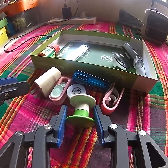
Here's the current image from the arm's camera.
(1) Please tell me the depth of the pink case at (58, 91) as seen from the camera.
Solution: It's 5.3 inches away.
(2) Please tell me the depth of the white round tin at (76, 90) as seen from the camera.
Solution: It's 5.3 inches away.
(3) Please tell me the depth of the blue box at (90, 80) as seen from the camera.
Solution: It's 5.3 inches away.
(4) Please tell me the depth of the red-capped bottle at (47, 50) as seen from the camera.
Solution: It's 7.4 inches away.
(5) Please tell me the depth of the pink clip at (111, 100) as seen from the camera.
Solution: It's 5.1 inches away.
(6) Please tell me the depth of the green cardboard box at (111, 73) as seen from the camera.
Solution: It's 5.6 inches away.
